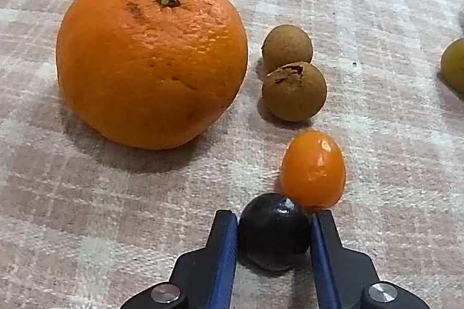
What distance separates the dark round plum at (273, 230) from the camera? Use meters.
0.109 m
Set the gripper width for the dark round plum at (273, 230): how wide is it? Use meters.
0.023 m
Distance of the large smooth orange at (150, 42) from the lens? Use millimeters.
107 mm
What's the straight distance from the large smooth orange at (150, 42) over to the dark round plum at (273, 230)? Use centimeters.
6.7 cm
